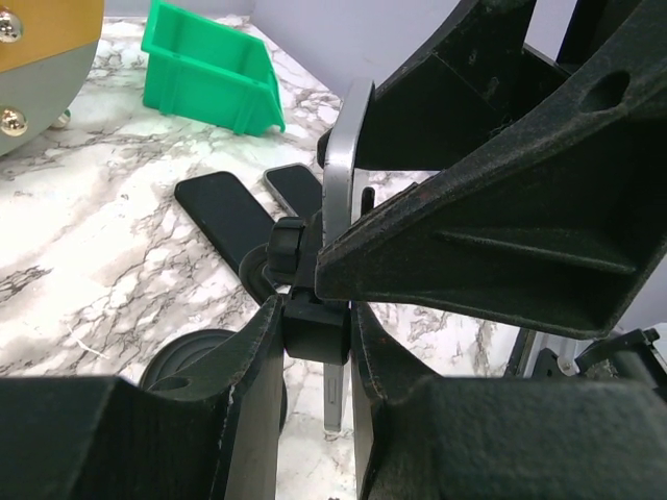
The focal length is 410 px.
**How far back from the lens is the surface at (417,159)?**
Approx. 17.9 cm.

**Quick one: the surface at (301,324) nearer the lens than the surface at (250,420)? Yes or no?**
No.

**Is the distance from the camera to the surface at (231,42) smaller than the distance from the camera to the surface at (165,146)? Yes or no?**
No.

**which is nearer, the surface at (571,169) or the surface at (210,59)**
The surface at (571,169).

